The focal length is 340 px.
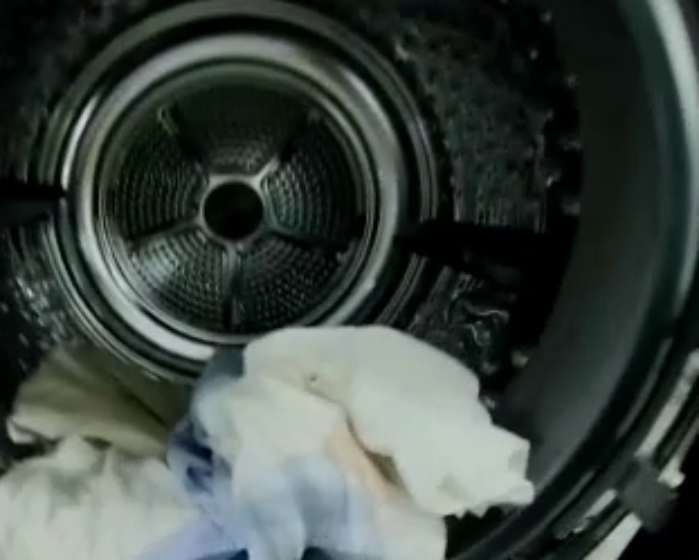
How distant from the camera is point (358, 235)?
0.531 metres

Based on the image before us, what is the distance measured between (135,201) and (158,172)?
0.054 m

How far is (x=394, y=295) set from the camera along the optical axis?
52.5cm

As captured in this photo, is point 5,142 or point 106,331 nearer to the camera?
point 5,142

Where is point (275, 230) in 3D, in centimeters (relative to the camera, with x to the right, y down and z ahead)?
(-10.8, -7.6, 51.4)

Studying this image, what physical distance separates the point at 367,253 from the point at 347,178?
113 millimetres

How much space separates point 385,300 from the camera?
52.7 cm

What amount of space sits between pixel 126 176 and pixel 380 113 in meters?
0.375

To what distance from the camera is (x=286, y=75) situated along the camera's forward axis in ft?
1.592

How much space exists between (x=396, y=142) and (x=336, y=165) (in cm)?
9.2

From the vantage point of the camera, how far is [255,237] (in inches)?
20.03

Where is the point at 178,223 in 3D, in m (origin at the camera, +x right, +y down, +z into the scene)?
(-0.247, -0.094, 0.480)

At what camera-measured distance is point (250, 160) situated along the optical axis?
495mm

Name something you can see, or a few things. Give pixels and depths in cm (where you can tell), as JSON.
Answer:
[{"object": "clothes", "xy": [329, 417]}, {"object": "drum", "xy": [232, 205], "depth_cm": 49.7}]

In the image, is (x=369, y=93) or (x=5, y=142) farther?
(x=369, y=93)

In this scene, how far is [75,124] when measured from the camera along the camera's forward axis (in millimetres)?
400

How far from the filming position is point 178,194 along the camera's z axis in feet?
1.560
